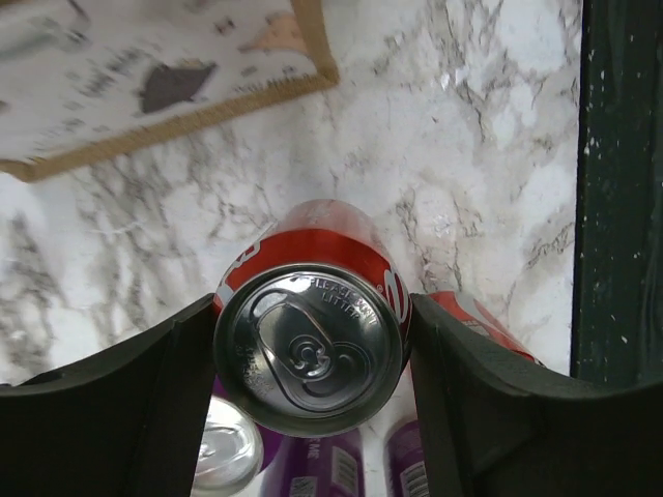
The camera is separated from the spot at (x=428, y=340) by 4 inches.
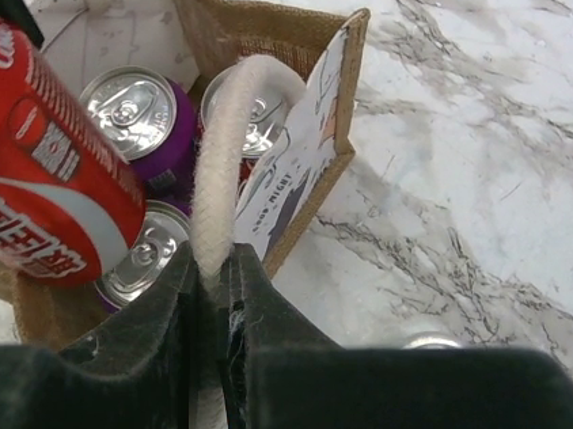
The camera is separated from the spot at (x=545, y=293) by 14 inches.
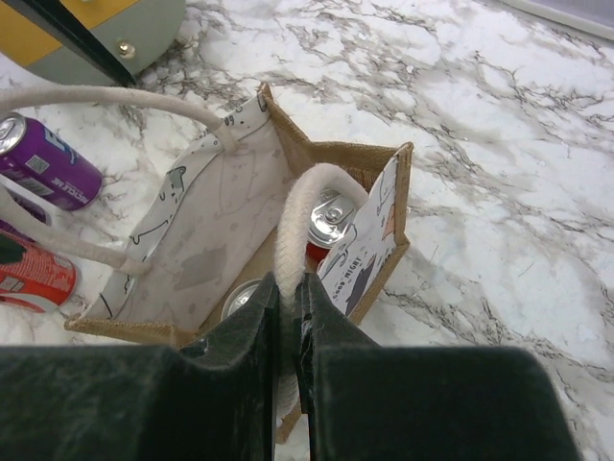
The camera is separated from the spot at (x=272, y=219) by 15 inches.
